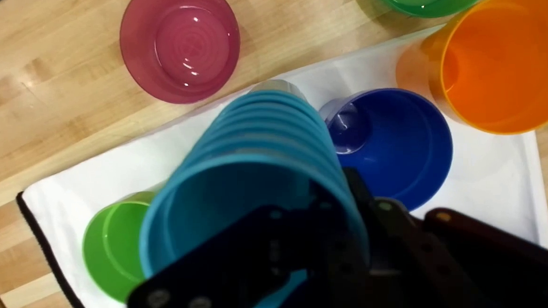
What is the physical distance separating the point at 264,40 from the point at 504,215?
1.090ft

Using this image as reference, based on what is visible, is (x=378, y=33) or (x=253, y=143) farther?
(x=378, y=33)

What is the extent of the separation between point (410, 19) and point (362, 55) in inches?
2.37

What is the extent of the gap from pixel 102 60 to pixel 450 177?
1.368 feet

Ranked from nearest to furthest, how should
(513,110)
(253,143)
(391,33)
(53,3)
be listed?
1. (253,143)
2. (513,110)
3. (391,33)
4. (53,3)

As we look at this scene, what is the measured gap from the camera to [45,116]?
414 mm

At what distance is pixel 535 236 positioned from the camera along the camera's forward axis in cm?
38.7

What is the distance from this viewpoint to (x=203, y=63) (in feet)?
1.26

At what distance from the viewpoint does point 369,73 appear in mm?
368

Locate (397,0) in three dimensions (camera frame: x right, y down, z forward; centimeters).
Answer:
(12.6, -15.6, 35.1)

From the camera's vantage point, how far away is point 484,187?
0.38 m

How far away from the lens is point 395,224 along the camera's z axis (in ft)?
0.38

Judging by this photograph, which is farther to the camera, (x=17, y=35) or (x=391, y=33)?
(x=17, y=35)

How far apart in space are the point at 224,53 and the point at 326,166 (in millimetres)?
284

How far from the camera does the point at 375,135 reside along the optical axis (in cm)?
33.7

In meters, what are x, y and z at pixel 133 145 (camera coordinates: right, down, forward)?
(-0.163, -0.010, 0.402)

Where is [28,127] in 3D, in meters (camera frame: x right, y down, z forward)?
(-0.297, -0.032, 0.419)

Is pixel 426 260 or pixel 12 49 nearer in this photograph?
pixel 426 260

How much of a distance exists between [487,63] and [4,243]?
59.7 centimetres

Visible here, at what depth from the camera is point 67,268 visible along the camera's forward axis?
1.450 feet

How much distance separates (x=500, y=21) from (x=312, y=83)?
6.80 inches

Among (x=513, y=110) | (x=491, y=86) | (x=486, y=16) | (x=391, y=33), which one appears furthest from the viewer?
(x=391, y=33)

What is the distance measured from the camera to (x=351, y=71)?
369 mm
